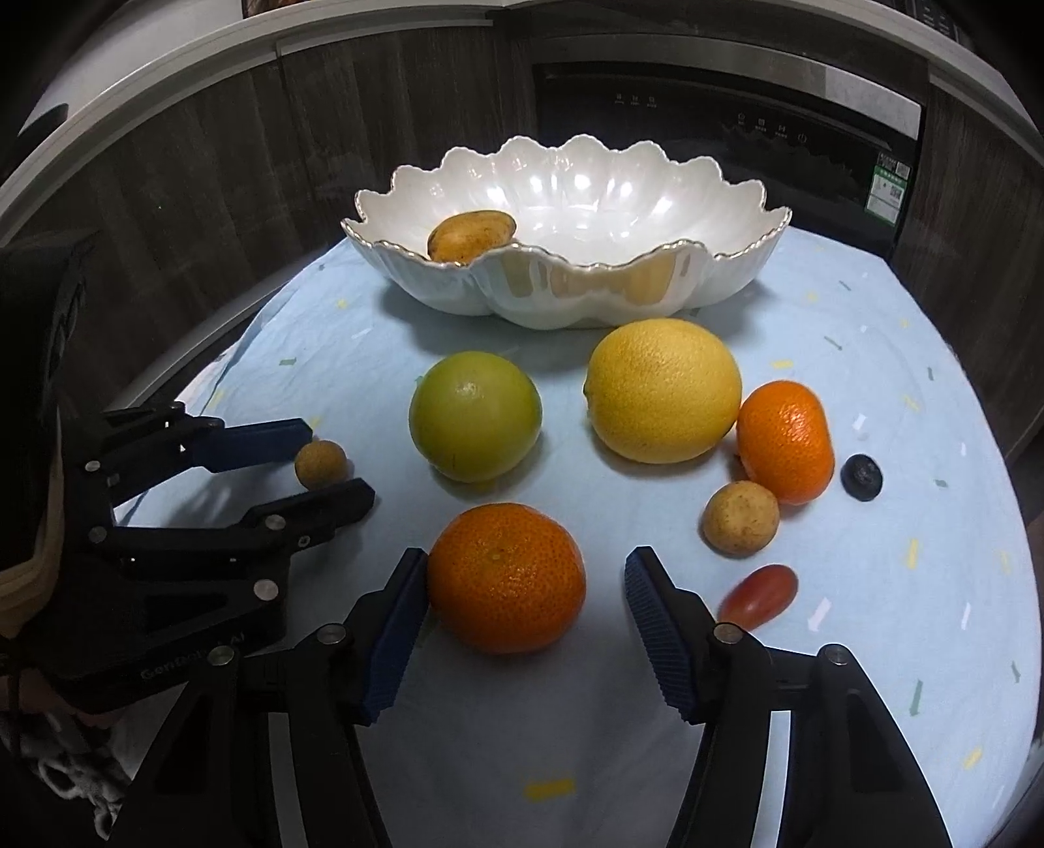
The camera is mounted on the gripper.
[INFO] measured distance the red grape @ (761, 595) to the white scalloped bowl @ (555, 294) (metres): 0.132
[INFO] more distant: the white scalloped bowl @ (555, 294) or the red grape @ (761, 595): white scalloped bowl
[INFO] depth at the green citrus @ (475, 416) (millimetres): 126
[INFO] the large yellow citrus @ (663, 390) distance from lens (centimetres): 12.2
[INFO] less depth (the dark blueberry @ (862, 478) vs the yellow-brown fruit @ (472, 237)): dark blueberry
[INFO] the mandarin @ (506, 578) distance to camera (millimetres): 95
